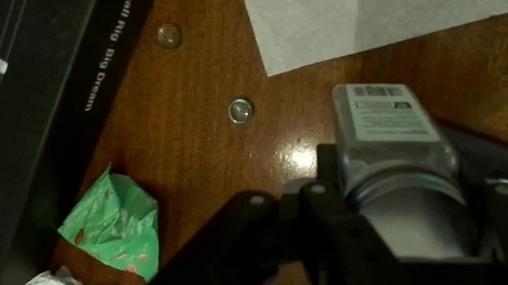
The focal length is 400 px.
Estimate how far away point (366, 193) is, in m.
0.128
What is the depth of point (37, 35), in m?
0.246
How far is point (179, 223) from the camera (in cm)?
33.4
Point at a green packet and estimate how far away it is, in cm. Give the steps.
Position in the image: (109, 227)
Edges: (82, 197), (158, 252)
Span in pixels = √((158 - 82)² + (252 - 197)²) = 94 px
Real span ≈ 7.4 cm
Depth = focal length · real span / span in pixels = 400 · 7.4 / 94 = 31.5 cm
